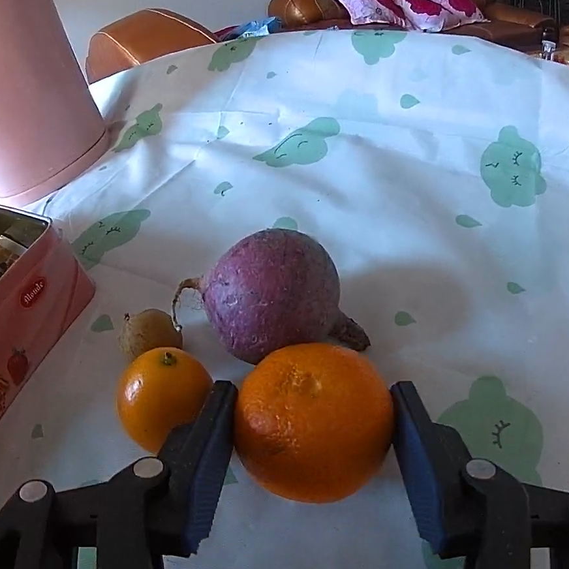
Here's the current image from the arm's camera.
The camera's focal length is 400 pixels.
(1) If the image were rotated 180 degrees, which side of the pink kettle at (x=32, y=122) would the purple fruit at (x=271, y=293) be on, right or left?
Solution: Left
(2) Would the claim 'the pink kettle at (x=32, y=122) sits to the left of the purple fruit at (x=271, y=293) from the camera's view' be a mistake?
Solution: No
